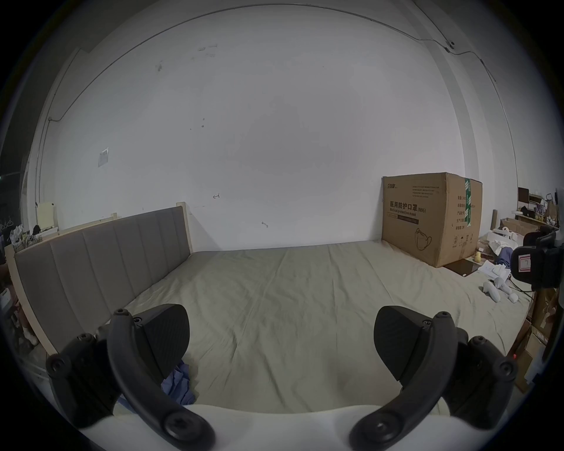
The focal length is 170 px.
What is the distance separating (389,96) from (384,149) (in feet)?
1.771

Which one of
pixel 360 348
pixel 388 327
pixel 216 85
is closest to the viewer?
pixel 388 327

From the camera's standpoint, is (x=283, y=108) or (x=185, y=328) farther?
(x=283, y=108)

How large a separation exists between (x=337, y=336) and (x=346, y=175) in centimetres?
104.6

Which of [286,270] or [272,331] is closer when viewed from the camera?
[272,331]

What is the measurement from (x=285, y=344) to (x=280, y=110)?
1298 millimetres

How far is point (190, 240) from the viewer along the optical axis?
1160 mm

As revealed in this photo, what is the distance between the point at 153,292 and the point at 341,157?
138.7 cm

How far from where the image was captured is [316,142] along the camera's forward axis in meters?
1.062

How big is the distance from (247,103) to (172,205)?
956mm

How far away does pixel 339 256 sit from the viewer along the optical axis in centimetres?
92.9

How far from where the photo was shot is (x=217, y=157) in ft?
3.482

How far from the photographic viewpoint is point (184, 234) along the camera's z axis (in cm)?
106.7

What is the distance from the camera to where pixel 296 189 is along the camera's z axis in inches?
44.42

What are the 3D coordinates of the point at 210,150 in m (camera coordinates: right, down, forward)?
(-0.517, -0.546, 1.048)

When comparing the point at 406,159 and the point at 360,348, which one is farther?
the point at 406,159

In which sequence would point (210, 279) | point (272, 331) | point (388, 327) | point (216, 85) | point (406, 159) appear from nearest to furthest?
point (388, 327) < point (272, 331) < point (210, 279) < point (216, 85) < point (406, 159)

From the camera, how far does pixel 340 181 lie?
3.688 ft

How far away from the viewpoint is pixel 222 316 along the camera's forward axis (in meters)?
0.476

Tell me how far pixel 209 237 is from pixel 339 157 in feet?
3.677

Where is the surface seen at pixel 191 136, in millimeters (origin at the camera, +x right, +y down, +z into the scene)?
(-677, -672, 1016)

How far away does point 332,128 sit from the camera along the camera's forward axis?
1036mm

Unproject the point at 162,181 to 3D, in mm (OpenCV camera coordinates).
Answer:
(-949, -354, 1070)
